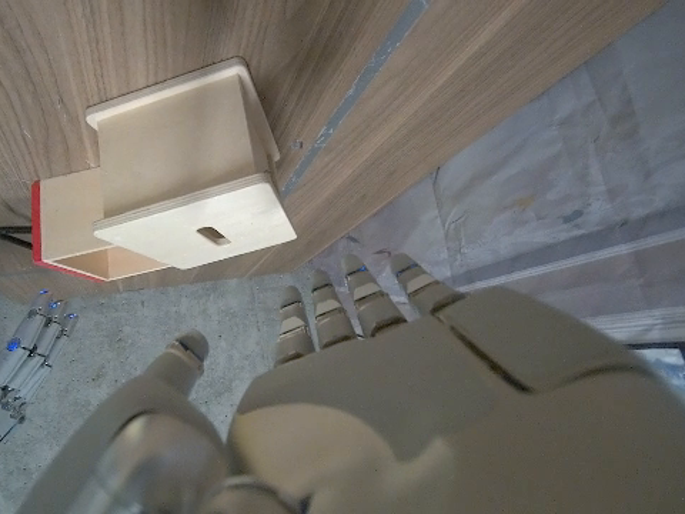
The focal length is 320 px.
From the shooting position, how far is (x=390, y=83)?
13.34 inches

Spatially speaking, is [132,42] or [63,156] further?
[63,156]

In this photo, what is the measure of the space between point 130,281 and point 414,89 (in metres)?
0.706

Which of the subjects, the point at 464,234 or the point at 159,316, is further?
the point at 159,316

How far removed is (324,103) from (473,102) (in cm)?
19.2

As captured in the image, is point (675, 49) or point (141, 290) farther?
point (141, 290)

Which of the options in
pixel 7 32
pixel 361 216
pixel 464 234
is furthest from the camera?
pixel 361 216

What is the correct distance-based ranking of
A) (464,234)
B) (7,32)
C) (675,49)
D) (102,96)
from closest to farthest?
(7,32) < (102,96) < (675,49) < (464,234)

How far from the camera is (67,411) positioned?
0.612 meters

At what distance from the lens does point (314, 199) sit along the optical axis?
540mm

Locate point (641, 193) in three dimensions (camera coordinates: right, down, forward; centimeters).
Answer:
(30.6, -6.0, 37.9)

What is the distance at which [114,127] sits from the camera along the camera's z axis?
25.0 cm

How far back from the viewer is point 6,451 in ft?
1.760

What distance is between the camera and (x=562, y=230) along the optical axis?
16.91 inches

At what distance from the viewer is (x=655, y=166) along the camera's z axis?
37.1cm

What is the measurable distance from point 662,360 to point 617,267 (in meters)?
0.092

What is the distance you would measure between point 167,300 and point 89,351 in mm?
208

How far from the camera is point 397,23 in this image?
0.277 metres

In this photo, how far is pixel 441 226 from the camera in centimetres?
56.2

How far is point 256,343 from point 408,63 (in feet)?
2.593

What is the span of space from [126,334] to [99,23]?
0.736m

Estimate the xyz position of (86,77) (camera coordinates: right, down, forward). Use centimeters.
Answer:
(-19.5, -12.5, 21.9)

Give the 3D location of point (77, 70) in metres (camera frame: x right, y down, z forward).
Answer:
(-0.195, -0.127, 0.212)
